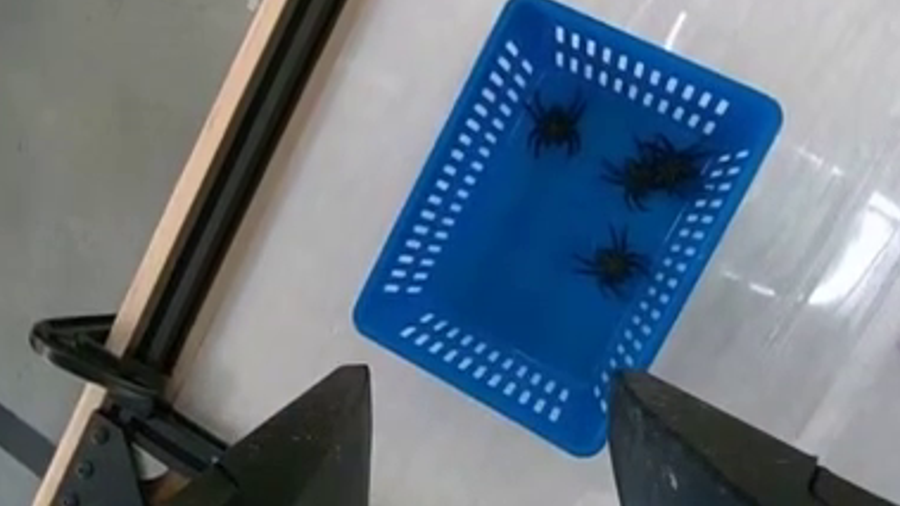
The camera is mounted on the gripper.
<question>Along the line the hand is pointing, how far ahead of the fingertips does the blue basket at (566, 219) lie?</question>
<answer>23.9 cm</answer>
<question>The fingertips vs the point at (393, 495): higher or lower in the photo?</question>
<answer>higher</answer>
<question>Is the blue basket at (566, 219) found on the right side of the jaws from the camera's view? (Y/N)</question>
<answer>Y</answer>
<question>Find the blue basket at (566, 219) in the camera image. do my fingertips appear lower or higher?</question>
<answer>lower</answer>
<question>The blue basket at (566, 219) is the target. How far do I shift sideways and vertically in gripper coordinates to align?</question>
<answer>right 5.4 cm; down 4.4 cm</answer>
